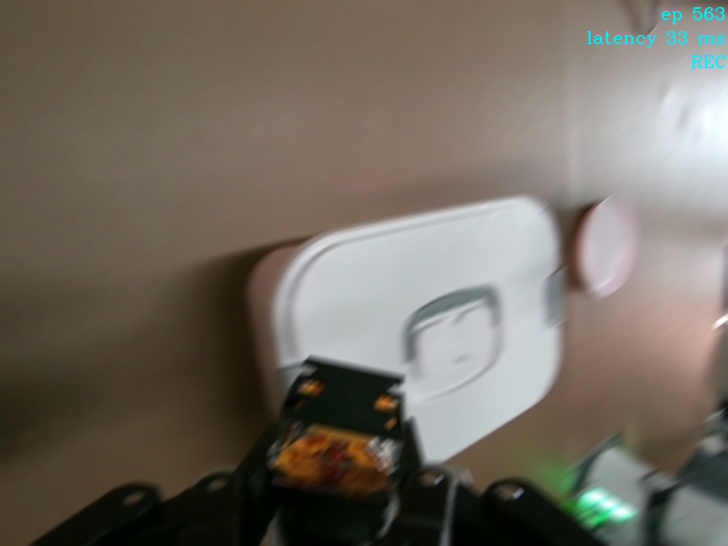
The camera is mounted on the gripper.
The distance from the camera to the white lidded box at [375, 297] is 353 mm.
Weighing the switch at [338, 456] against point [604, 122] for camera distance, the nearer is the switch at [338, 456].
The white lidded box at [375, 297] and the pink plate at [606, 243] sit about 661 mm from each other.
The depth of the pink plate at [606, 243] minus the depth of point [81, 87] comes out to 480 mm.
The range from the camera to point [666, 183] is 957 mm.
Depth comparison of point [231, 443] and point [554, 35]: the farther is point [554, 35].
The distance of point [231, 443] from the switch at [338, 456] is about 385 mm.
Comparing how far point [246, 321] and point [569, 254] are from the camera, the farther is point [569, 254].
